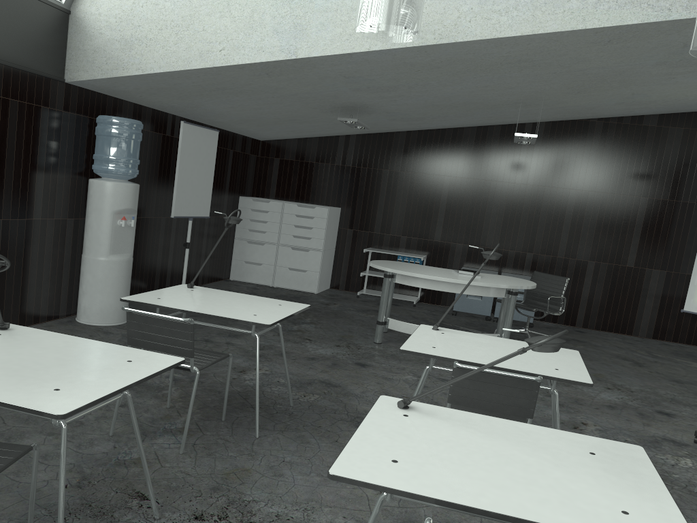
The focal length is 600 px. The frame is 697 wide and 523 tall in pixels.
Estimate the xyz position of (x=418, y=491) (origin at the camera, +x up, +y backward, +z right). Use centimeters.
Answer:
(-58, -153, 18)

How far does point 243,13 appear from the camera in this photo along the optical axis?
4473mm

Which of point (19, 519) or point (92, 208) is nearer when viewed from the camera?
point (19, 519)

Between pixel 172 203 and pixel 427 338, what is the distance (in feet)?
12.1

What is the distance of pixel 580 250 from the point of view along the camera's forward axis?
7.77 m

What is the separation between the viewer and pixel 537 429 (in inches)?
81.5

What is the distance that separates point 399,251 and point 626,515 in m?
6.87

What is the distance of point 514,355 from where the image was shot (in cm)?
188

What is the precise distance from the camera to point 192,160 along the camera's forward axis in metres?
6.20

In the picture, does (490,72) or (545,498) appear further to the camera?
(490,72)

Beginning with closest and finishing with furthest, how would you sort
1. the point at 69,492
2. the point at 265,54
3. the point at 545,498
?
the point at 545,498 → the point at 69,492 → the point at 265,54

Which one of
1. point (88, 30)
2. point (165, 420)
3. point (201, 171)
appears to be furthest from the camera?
point (201, 171)

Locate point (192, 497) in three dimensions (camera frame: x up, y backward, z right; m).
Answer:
(-1.03, -2.63, -0.68)

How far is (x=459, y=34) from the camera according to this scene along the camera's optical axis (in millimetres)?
4093

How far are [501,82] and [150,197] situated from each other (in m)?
3.66

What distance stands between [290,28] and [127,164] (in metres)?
1.83

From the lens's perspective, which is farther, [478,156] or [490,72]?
[478,156]

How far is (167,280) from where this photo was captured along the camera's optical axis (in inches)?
270

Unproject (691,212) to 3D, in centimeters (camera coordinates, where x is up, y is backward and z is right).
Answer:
(61, -741, 421)

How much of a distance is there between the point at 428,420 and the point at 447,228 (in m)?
6.31

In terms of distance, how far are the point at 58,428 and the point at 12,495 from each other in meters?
0.67

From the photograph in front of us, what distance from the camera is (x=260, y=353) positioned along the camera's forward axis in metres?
4.95

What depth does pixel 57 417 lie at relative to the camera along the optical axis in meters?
1.72
